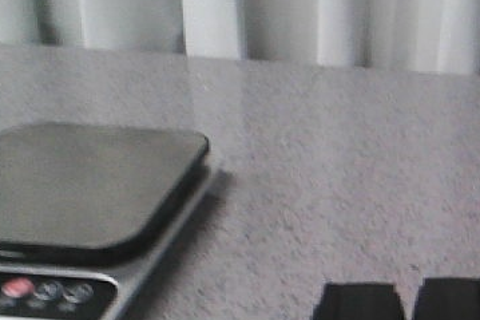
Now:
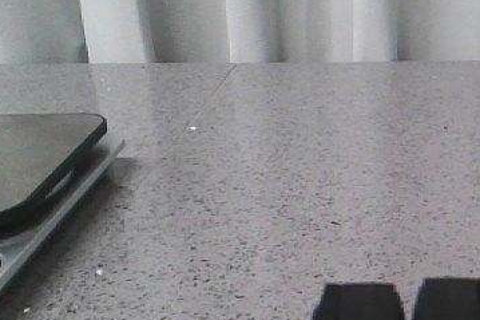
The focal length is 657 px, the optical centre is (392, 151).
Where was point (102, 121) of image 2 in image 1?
[205, 142]
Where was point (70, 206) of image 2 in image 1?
[175, 231]
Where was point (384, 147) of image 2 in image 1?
[463, 181]
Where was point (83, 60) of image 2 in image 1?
[181, 51]
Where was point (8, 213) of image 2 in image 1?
[125, 243]
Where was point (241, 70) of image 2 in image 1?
[328, 75]
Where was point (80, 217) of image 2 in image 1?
[182, 236]
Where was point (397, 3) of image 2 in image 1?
out of view
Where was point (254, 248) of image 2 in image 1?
hidden
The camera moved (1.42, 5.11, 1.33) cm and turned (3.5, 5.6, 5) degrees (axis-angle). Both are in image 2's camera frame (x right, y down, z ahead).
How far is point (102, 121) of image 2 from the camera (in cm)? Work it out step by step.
Same point in image 1: (205, 142)
Lens distortion: small
Corrected for the turn = (205, 142) rotated by (-3.5, -5.6, -5) degrees = (135, 202)
Parallax in y = 202 - 121 = 81 px
Pixels from centre = 202 - 151 = 51 px
Depth = (focal length * move down - pixels from centre * move ahead) / parallax = (657 * 5.11 - 51 * 1.33) / 81 = (3357.27 - 67.83) / 81 = 3289.44 / 81 = 40.6 cm
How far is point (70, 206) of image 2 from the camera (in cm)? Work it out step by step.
Same point in image 1: (175, 231)
Lens distortion: small
Corrected for the turn = (175, 231) rotated by (-3.5, -5.6, -5) degrees = (109, 298)
Parallax in y = 298 - 206 = 92 px
Pixels from centre = 298 - 151 = 147 px
Depth = (focal length * move down - pixels from centre * move ahead) / parallax = (657 * 5.11 - 147 * 1.33) / 92 = (3357.27 - 195.51) / 92 = 3161.76 / 92 = 34.4 cm
